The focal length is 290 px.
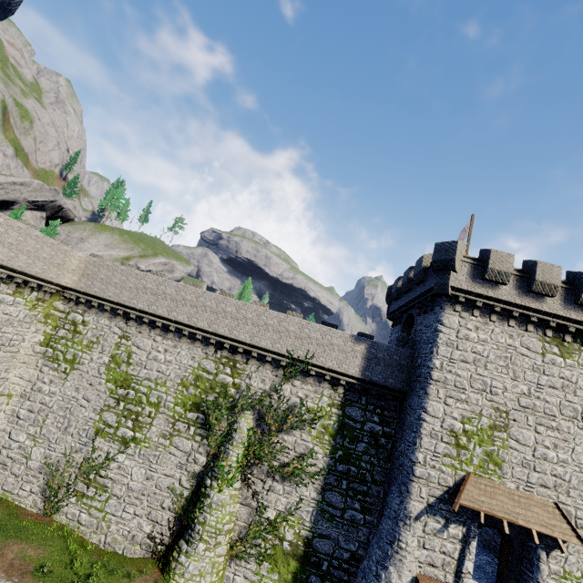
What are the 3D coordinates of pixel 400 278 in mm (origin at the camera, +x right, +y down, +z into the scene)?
(9202, -1117, 24641)

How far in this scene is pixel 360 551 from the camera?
16719 millimetres

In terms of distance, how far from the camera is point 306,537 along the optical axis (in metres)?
17.0

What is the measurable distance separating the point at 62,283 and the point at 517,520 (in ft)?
97.6

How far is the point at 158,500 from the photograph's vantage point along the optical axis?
58.1 feet

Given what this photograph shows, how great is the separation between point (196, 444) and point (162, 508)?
13.1ft

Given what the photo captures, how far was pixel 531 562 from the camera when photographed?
14.1m

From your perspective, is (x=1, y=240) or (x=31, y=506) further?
(x=31, y=506)

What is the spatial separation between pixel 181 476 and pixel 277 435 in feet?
20.8

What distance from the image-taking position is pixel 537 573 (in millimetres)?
13648

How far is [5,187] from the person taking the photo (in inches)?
1820

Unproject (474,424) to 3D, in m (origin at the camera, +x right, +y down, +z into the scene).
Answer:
(9.67, 7.07, 15.44)

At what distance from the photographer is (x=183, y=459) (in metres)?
18.2

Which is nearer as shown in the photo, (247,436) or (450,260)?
(450,260)

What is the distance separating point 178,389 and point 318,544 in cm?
1242

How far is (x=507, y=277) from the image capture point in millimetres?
16422

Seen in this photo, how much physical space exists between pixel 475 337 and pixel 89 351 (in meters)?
24.7

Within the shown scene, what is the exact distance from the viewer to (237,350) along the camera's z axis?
64.9 feet

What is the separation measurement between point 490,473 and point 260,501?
41.7 ft

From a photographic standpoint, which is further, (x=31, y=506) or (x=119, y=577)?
(x=31, y=506)

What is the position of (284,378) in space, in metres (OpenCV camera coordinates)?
(-0.44, 5.64, 18.89)
